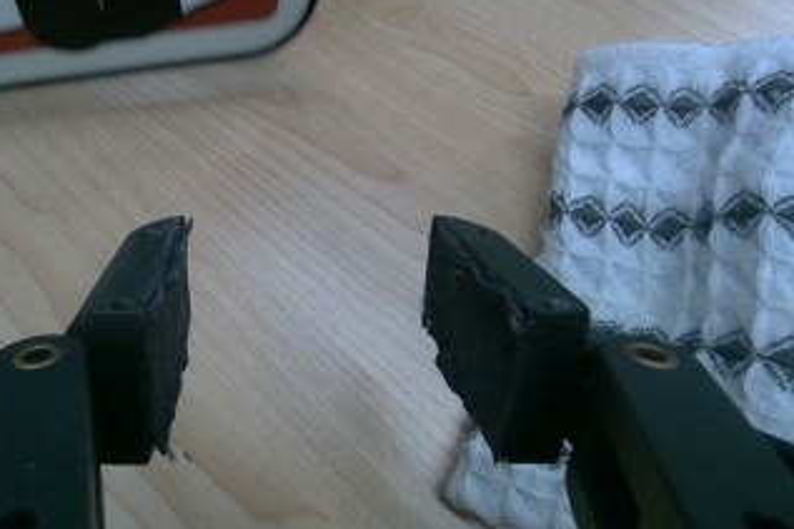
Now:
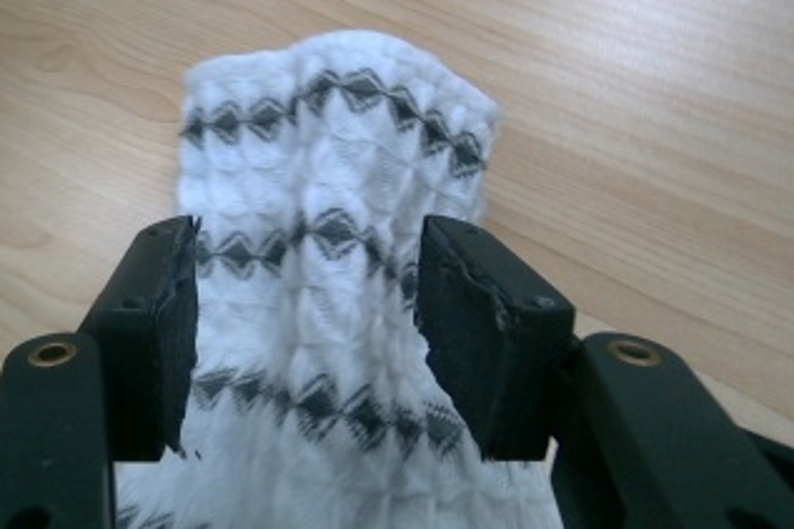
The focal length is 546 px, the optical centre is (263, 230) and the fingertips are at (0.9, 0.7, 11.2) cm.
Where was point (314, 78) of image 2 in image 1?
[766, 77]
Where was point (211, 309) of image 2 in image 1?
[596, 266]
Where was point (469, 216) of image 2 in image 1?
out of view
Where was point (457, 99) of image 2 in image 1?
out of view
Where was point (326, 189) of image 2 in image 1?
[788, 178]
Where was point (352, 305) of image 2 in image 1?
out of view
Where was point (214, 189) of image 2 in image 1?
[611, 160]
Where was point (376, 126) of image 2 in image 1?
out of view
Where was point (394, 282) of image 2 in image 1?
out of view
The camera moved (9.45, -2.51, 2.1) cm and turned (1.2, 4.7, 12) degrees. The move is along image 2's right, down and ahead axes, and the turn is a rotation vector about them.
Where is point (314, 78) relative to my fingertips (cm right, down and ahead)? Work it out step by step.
In image 1: (766, 77)
Lens distortion: small
Corrected for the turn = (766, 77) rotated by (-1.2, -4.7, -12) degrees = (649, 9)
Parallax in x = 649 - 314 = 335 px
Pixels from centre = 649 - 263 = 386 px
Depth = (focal length × move right - pixels from centre × move ahead) / parallax = (546 × 9.45 - 386 × 2.1) / 335 = (5159.7 - 810.6) / 335 = 4349.1 / 335 = 13.0 cm
Right of the camera = (x - centre x) × depth / focal length = (314 - 263) × 13.0 / 546 = 1.2 cm
Down from the camera = (y - centre y) × depth / focal length = (78 - 230) × 13.0 / 546 = -3.6 cm
Offset = (right, down, depth) - fingertips = (1.2, -3.6, 13.0) - (0.9, 0.7, 11.2) = (0.3, -4.3, 1.8) cm
Between the fingers? no
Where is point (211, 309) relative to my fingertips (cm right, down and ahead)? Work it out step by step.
In image 1: (596, 266)
Lens distortion: small
Corrected for the turn = (596, 266) rotated by (-1.2, -4.7, -12) degrees = (539, 213)
Parallax in x = 539 - 211 = 328 px
Pixels from centre = 539 - 263 = 276 px
Depth = (focal length × move right - pixels from centre × move ahead) / parallax = (546 × 9.45 - 276 × 2.1) / 328 = (5159.7 - 579.6) / 328 = 4580.1 / 328 = 14.0 cm
Right of the camera = (x - centre x) × depth / focal length = (211 - 263) × 14.0 / 546 = -1.3 cm
Down from the camera = (y - centre y) × depth / focal length = (309 - 230) × 14.0 / 546 = 2.0 cm
Offset = (right, down, depth) - fingertips = (-1.3, 2.0, 14.0) - (0.9, 0.7, 11.2) = (-2.2, 1.3, 2.8) cm
Between the fingers? no
